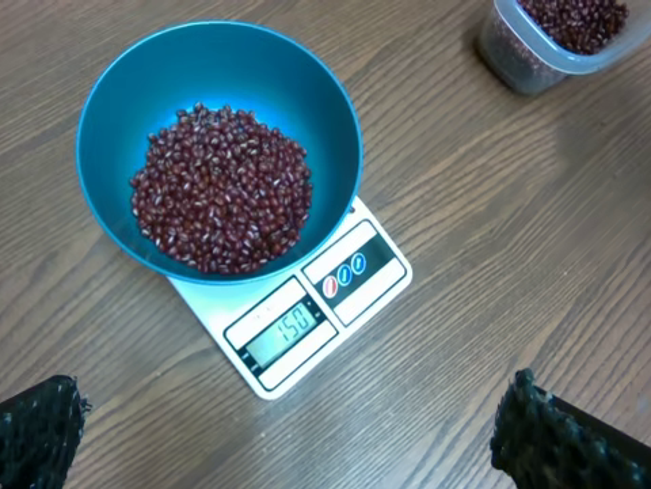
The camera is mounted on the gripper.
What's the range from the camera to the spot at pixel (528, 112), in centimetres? 42.6 cm
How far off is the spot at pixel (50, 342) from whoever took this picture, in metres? 0.305 m
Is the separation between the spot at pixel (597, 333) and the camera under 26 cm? No
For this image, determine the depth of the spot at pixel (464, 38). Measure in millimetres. 434 mm
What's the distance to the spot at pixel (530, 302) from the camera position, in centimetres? 38.1 cm
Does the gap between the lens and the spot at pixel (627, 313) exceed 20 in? No
